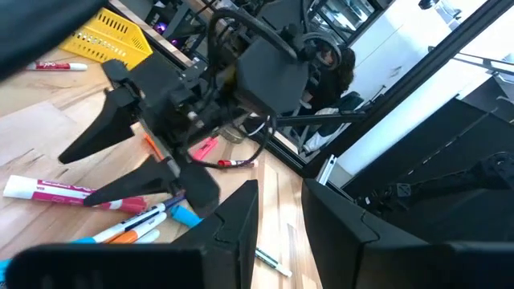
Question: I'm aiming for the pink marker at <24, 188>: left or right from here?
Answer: My answer: left.

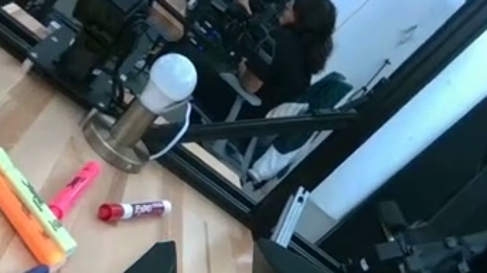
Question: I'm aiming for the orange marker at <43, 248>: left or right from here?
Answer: My answer: left.

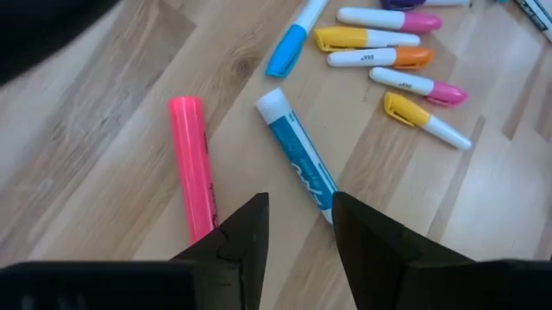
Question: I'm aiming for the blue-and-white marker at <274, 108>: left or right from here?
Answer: My answer: left.

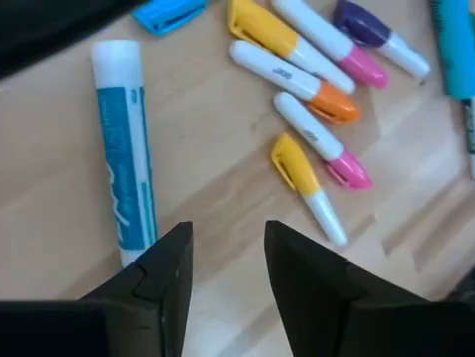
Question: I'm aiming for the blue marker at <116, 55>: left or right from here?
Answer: My answer: left.

